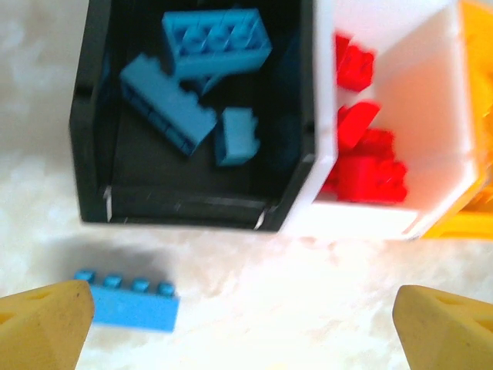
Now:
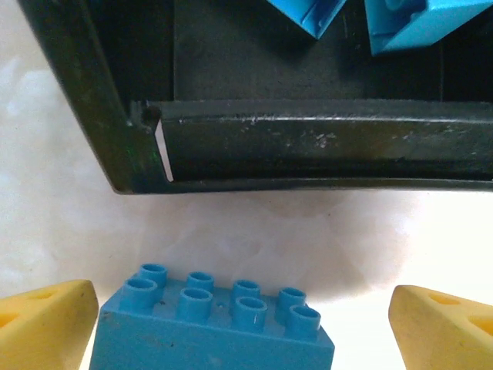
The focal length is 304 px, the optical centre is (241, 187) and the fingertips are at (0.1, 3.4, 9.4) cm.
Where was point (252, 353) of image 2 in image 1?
[139, 303]
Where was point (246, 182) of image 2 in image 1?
[146, 220]
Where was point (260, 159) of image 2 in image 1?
[151, 211]
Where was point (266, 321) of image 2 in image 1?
[148, 291]
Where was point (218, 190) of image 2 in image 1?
[132, 223]
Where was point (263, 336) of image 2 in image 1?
[145, 295]
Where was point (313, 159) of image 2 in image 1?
[175, 212]
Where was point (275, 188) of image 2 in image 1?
[158, 223]
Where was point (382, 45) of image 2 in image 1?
[219, 163]
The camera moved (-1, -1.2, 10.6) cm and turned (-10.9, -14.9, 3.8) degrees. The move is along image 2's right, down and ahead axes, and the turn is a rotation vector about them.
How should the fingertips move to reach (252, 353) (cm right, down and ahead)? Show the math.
Same point in image 1: (139, 303)
Lens distortion: small
Without the rotation = (139, 303) rotated by (10.9, 14.9, -3.8) degrees = (230, 240)
Shift in y = 240 - 353 = -113 px
Pixels from centre = 240 - 187 = 53 px
Depth = (focal length * move down - pixels from centre * move ahead) / shift = (304 * (-1.2) - 53 * 10.6) / (-113) = (-364.8 - 561.8) / (-113) = -926.6 / (-113) = 8.2 cm
Right of the camera = (x - centre x) * depth / focal length = (252 - 241) * 8.2 / 304 = 0.3 cm
Down from the camera = (y - centre y) * depth / focal length = (353 - 187) * 8.2 / 304 = 4.5 cm
Offset = (right, down, depth) - fingertips = (0.3, 4.5, 8.2) - (0.1, 3.4, 9.4) = (0.2, 1.1, -1.2) cm
If I closed now, would that point be between the fingertips? yes
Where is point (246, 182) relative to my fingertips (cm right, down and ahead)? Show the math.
Same point in image 1: (146, 220)
Lens distortion: small, but the point shifts too little to triangulate reliably
Depth by eye ~ 7.7 cm
Right of the camera = (x - centre x) * depth / focal length = (246 - 241) * 7.7 / 304 = 0.1 cm
Down from the camera = (y - centre y) * depth / focal length = (182 - 187) * 7.7 / 304 = -0.1 cm
Offset = (right, down, depth) - fingertips = (0.1, -0.1, 7.7) - (0.1, 3.4, 9.4) = (0.0, -3.5, -1.7) cm
If I closed now, would that point be between the fingertips? no
